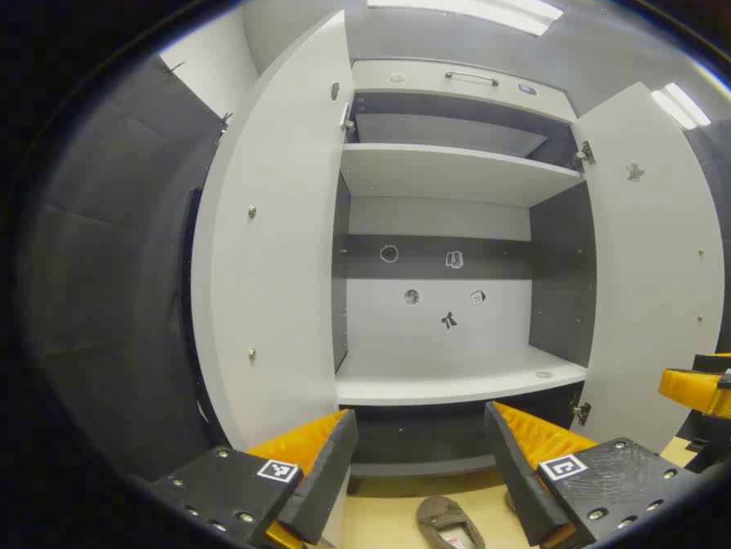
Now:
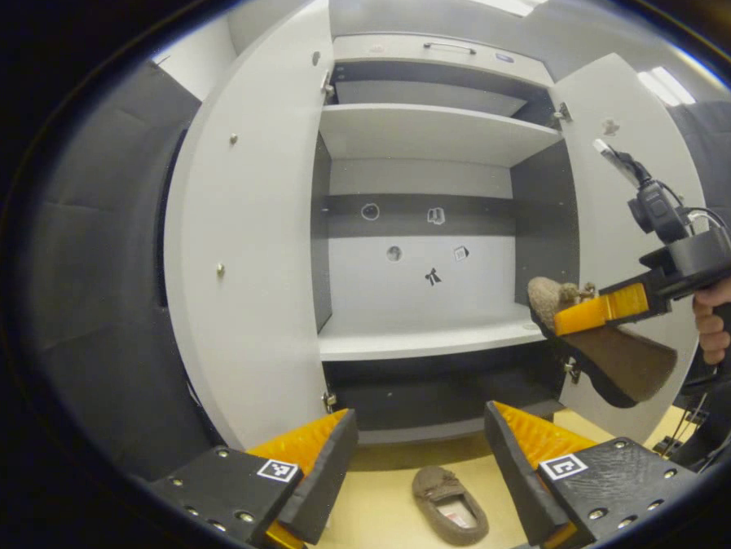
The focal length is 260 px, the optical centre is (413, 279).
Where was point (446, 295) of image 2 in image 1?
[462, 341]
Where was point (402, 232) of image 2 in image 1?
[420, 275]
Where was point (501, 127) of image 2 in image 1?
[523, 170]
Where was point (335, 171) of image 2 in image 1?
[355, 210]
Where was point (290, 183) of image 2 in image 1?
[310, 241]
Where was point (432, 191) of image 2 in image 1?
[451, 233]
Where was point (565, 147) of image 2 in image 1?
[587, 189]
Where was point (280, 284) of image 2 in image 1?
[302, 346]
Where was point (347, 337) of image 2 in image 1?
[363, 380]
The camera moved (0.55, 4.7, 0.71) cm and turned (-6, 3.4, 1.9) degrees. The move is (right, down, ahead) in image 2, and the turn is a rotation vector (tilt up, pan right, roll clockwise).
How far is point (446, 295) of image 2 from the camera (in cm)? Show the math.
In image 1: (462, 341)
Lens distortion: too large to triangulate
Depth: about 60.2 cm
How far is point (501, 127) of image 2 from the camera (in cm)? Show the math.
In image 1: (523, 170)
Lens distortion: too large to triangulate
Depth: about 39.9 cm
